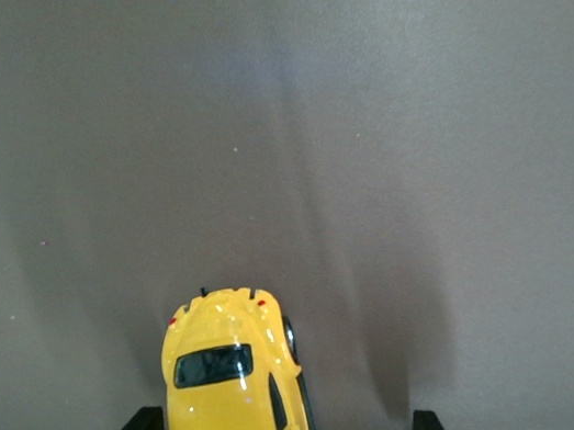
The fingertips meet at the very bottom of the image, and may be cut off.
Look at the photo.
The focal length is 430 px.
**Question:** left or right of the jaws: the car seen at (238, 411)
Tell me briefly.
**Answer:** The answer is left.

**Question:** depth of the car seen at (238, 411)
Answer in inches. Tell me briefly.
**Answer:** The camera is 4.9 inches from the car seen at (238, 411).

